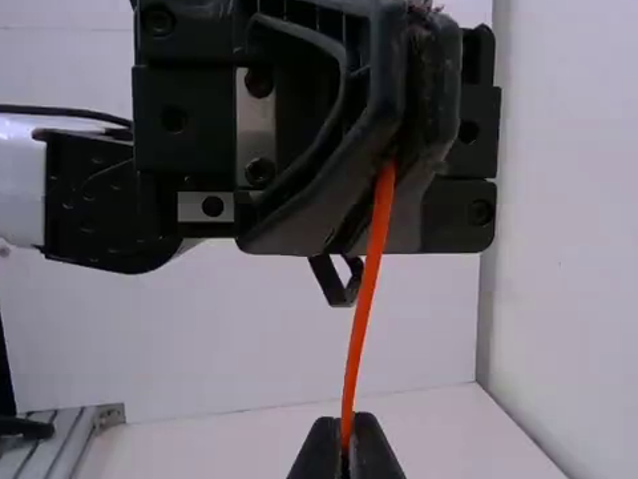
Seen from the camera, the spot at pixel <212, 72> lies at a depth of 14 cm.
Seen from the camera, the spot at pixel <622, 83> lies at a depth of 59 cm.
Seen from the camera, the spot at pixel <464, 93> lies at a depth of 15 cm.
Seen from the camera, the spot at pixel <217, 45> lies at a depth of 13 cm.
